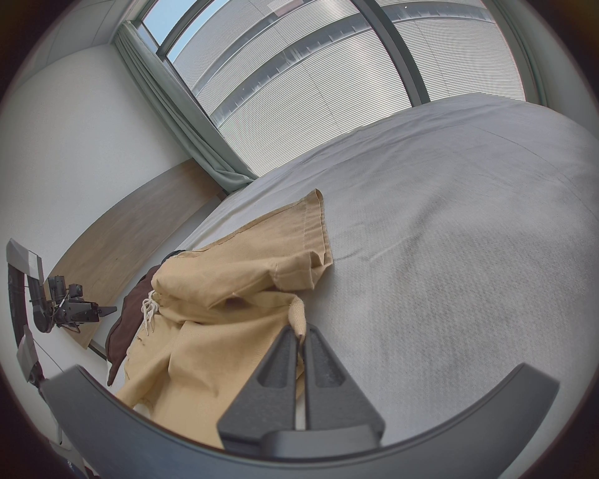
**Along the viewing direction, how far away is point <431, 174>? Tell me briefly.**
Looking through the camera, point <431, 174> is about 15.1 cm away.

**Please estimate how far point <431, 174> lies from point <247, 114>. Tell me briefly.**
Point <431, 174> and point <247, 114> are 125.7 cm apart.

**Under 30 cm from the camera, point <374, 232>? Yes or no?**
Yes

